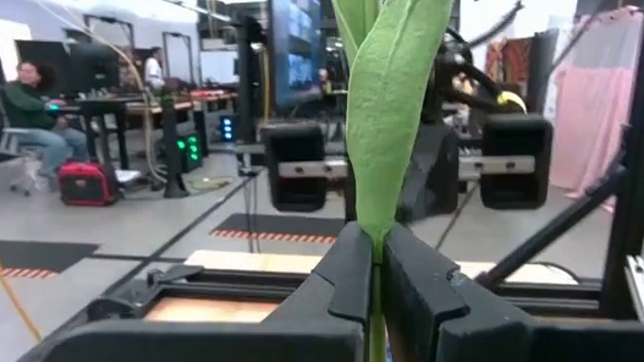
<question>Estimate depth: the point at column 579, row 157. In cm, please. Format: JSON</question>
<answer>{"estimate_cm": 393.1}</answer>
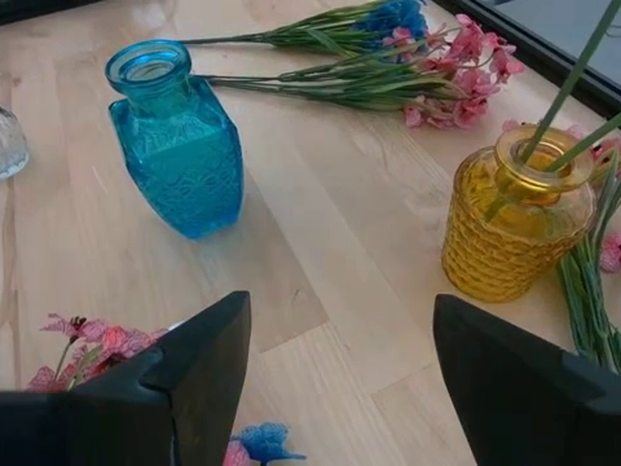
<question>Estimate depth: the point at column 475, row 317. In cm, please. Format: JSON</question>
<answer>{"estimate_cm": 8.8}</answer>
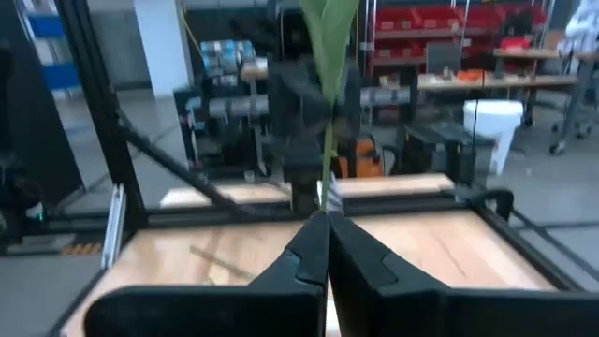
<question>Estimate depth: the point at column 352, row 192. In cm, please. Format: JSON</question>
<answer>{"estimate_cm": 73.0}</answer>
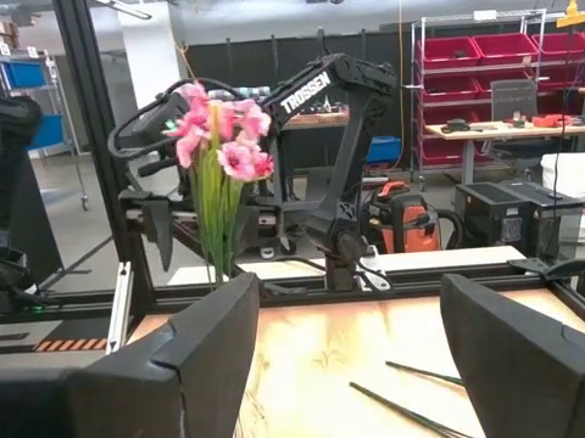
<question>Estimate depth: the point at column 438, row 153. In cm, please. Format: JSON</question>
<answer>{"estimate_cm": 387.2}</answer>
